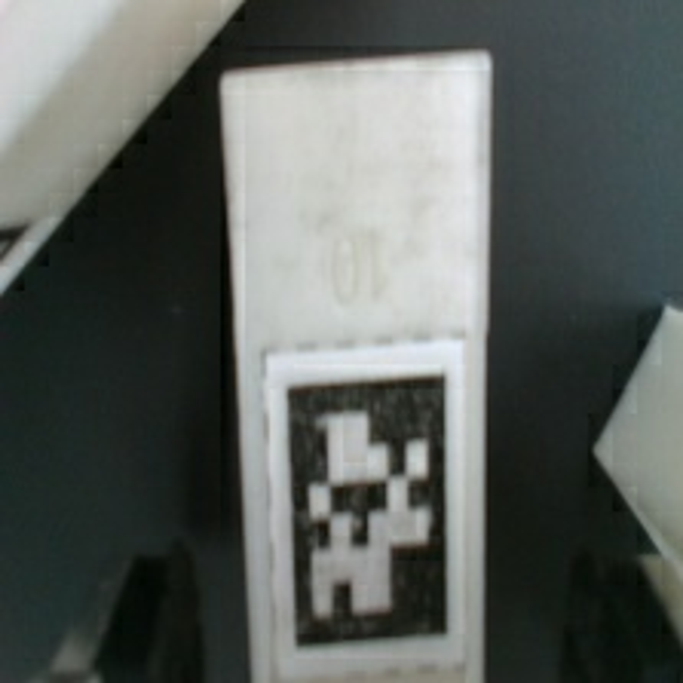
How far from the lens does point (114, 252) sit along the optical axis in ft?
0.281

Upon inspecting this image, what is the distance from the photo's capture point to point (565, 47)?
8.3 cm

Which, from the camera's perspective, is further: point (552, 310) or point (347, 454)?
point (552, 310)

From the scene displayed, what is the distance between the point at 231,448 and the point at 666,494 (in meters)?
0.073

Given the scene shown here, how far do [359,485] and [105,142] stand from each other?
0.166 feet

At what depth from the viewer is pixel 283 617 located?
62 millimetres

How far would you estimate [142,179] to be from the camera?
84mm

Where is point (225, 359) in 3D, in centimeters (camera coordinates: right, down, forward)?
(-2.1, 0.2, 8.8)

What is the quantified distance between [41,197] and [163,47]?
22mm

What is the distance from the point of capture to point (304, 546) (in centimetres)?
6.1

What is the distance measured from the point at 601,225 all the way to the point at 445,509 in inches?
1.92

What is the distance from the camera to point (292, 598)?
6.2cm

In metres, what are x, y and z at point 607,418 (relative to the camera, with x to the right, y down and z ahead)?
(0.050, 0.008, 0.091)

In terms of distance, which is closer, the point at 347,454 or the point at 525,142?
the point at 347,454

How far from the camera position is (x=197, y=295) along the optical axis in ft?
0.285

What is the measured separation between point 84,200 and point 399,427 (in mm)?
61

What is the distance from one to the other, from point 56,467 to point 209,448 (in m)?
0.028

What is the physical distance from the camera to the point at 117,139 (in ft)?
0.261

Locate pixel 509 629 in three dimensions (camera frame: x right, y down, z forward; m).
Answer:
(0.033, 0.032, 0.096)

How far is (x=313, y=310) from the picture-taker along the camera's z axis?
5.8 cm

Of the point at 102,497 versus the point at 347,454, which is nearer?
the point at 347,454
